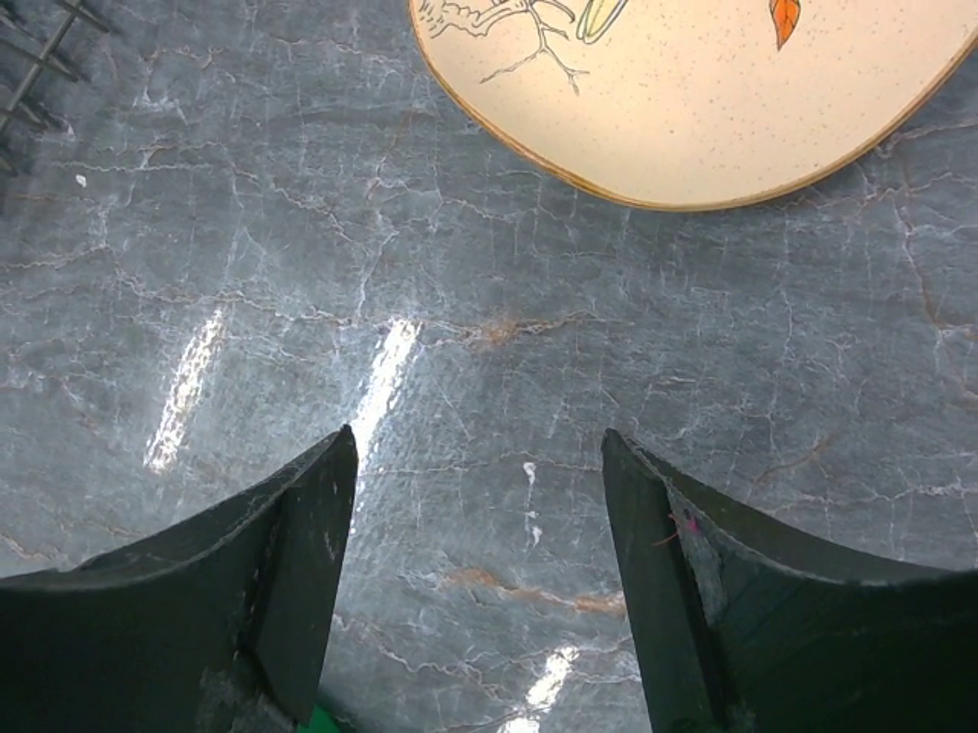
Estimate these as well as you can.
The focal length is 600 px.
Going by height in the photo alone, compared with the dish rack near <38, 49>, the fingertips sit lower.
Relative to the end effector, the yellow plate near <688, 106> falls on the right.
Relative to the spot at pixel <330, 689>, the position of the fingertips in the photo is higher.
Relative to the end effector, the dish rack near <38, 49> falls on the left.
